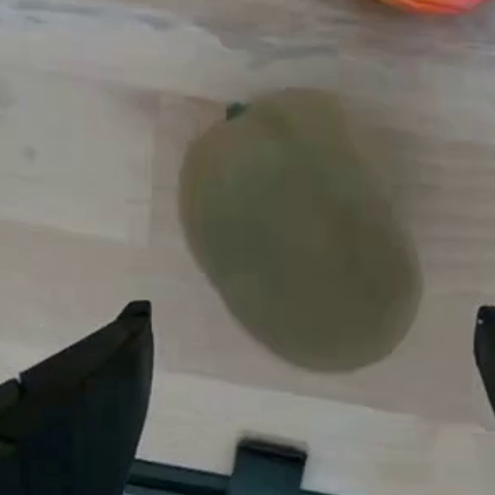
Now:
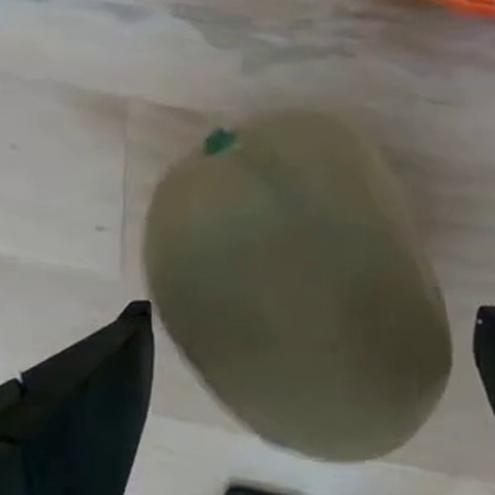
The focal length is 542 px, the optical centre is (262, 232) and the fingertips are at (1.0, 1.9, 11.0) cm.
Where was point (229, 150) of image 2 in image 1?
[245, 115]
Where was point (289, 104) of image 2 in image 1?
[286, 92]
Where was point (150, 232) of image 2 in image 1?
[185, 184]
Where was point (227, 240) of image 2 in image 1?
[246, 185]
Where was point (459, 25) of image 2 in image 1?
[415, 26]
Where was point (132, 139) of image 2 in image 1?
[160, 126]
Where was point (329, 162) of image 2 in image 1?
[320, 127]
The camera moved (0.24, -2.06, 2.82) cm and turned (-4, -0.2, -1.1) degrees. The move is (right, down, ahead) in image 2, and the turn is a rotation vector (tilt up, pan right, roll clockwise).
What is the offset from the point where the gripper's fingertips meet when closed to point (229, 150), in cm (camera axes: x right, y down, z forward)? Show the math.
Match in image 1: (245, 115)
Lens distortion: small
Without the rotation = (245, 115) rotated by (4, 0.2, 1.1) degrees = (249, 74)
Disparity in y = 74 - 150 = -76 px
Pixels from centre = 74 - 232 = -158 px
Depth = (focal length · move down - pixels from centre · move ahead) / disparity = (542 · (-2.06) - (-158) · 2.82) / (-76) = (-1116.52 - (-445.56)) / (-76) = -670.96 / (-76) = 8.8 cm
Right of the camera = (x - centre x) · depth / focal length = (229 - 262) · 8.8 / 542 = -0.5 cm
Down from the camera = (y - centre y) · depth / focal length = (150 - 232) · 8.8 / 542 = -1.3 cm
From the fingertips = (right, down, depth) - fingertips = (-0.5, -1.3, 8.8) - (1.0, 1.9, 11.0) = (-1.5, -3.2, -2.2) cm
If I closed now, would that point be between the fingertips? no
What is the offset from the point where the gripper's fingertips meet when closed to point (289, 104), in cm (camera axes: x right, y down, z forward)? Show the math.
Match in image 1: (286, 92)
Lens distortion: small
Without the rotation = (286, 92) rotated by (4, 0.2, 1.1) degrees = (292, 51)
Disparity in y = 51 - 104 = -53 px
Pixels from centre = 51 - 232 = -181 px
Depth = (focal length · move down - pixels from centre · move ahead) / disparity = (542 · (-2.06) - (-181) · 2.82) / (-53) = (-1116.52 - (-510.42)) / (-53) = -606.1 / (-53) = 11.4 cm
Right of the camera = (x - centre x) · depth / focal length = (289 - 262) · 11.4 / 542 = 0.6 cm
Down from the camera = (y - centre y) · depth / focal length = (104 - 232) · 11.4 / 542 = -2.7 cm
From the fingertips = (right, down, depth) - fingertips = (0.6, -2.7, 11.4) - (1.0, 1.9, 11.0) = (-0.4, -4.6, 0.4) cm
If I closed now, would that point be between the fingertips? no
